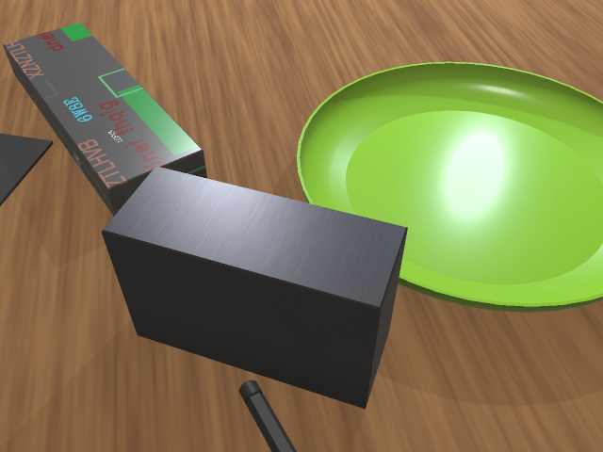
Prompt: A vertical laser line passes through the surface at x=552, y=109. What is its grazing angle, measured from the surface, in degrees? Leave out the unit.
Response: 61

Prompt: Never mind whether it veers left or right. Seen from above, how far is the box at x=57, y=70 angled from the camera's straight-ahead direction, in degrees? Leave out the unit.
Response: 35

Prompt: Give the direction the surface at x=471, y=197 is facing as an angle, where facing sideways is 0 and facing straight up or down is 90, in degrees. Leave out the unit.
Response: 90

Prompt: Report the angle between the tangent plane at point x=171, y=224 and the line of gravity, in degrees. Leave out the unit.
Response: 90

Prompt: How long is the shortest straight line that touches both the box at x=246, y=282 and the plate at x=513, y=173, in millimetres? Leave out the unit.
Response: 17

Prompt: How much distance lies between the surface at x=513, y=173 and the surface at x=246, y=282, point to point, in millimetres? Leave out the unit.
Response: 244

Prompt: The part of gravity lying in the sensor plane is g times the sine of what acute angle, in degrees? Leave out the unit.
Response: 45

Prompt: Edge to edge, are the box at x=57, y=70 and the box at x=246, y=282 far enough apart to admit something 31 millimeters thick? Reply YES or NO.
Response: YES

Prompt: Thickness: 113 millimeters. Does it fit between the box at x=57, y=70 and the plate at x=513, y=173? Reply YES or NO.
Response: NO

